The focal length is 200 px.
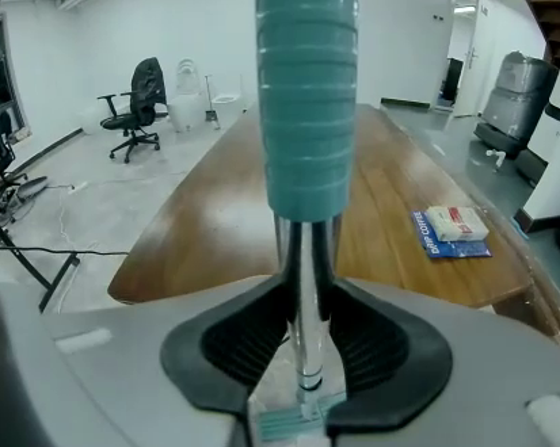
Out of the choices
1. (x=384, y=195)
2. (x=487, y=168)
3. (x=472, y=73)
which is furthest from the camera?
(x=472, y=73)

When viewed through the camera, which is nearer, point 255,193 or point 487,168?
point 255,193

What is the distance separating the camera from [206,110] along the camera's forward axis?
2.856 metres

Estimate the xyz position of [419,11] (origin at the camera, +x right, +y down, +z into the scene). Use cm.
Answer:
(188.2, -285.6, 142.5)

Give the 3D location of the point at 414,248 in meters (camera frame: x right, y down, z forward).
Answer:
(0.187, 0.043, 0.257)

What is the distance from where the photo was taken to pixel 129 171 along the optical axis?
193.7 centimetres

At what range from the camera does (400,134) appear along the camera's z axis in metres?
0.544

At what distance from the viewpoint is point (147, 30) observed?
204.3cm

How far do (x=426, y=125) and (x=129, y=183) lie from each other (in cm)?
332.4

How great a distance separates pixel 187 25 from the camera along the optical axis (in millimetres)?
2000

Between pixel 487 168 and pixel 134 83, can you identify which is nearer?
pixel 487 168

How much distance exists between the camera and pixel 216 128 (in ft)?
8.669

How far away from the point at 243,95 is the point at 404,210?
126.92 inches

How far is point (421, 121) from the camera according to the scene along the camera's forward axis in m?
1.975

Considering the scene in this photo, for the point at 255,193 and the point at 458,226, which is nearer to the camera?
the point at 458,226

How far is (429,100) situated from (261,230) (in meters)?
3.743

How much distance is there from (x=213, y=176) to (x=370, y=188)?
1.055ft

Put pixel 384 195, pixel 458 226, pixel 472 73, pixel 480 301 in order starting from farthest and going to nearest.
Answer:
pixel 472 73
pixel 384 195
pixel 458 226
pixel 480 301

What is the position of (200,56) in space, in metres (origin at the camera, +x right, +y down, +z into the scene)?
(-1.306, -2.388, 2.347)

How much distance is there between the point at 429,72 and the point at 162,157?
12.930ft

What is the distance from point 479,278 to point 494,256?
6.1cm

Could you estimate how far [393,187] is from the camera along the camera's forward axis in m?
0.355

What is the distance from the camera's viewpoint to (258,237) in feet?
0.986
